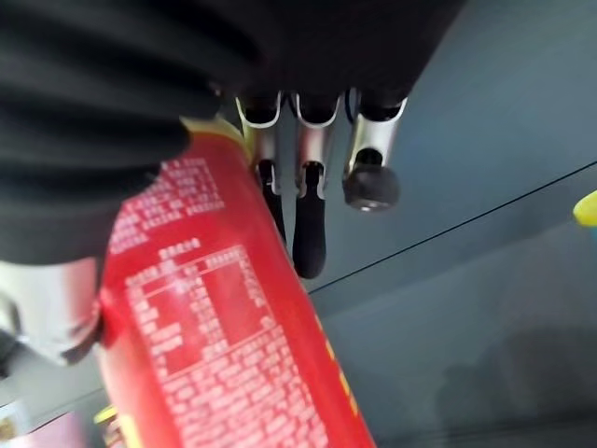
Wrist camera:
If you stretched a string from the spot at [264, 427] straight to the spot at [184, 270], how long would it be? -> I get 4.6 centimeters.
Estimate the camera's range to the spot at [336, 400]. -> Around 8.5 centimeters.
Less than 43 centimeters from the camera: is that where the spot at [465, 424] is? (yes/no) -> Yes.
